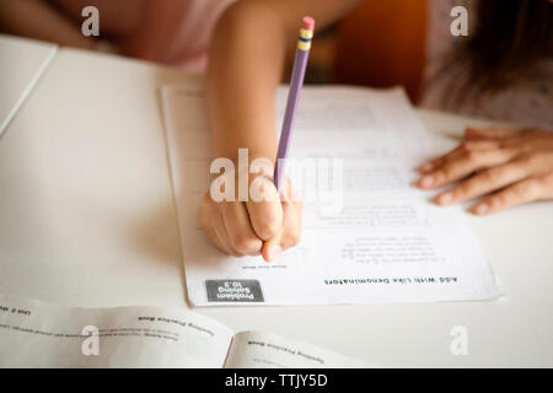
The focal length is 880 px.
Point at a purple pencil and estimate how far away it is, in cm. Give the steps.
Position in the image: (294, 97)
Opposite edges: (277, 188), (309, 16)
Size in pixels = √((309 - 277)² + (188 - 16)²) = 175 px
Physical size ≈ 11.1 cm
Distance = focal length × physical size / size in pixels = 880 × 11.1 / 175 = 55.8 cm
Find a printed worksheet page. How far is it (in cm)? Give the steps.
Position in the image: (338, 210)
Opposite edges: (171, 166), (481, 249)
Size in pixels = √((481 - 171)² + (249 - 166)²) = 321 px
Physical size ≈ 25.3 cm
Distance = focal length × physical size / size in pixels = 880 × 25.3 / 321 = 69.4 cm
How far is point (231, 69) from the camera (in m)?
0.773
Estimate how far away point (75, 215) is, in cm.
66.4
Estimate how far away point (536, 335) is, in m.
0.614
